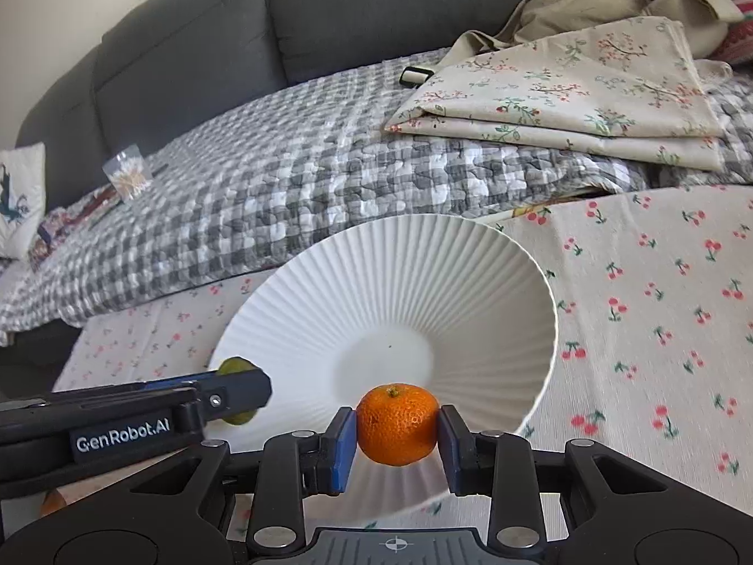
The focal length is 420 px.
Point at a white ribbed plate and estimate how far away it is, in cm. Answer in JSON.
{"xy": [441, 304], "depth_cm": 26.3}
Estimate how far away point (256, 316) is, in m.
0.286
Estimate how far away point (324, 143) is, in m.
0.414
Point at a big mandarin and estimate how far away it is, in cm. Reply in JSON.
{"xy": [398, 414], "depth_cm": 13.1}
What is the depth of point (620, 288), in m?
0.240
